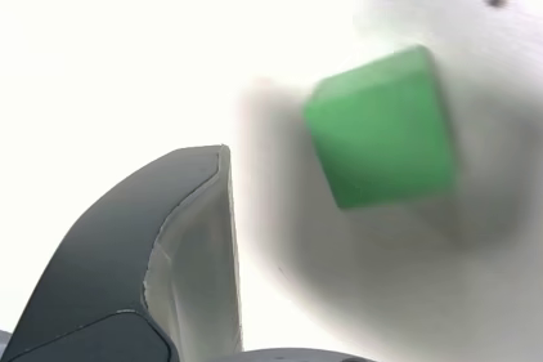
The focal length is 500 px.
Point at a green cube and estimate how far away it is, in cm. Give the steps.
Pixel: (378, 132)
Opposite edges: (316, 150), (442, 115)
Span in the image = sqrt((442 - 316)^2 + (150 - 115)^2) = 131 px
True span ≈ 4.0 cm
Distance from the camera = focal length * true span / span in the image = 500 * 4.0 / 131 = 15.3 cm
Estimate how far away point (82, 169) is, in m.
0.262
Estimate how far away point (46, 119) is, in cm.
25.5
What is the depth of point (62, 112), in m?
0.250
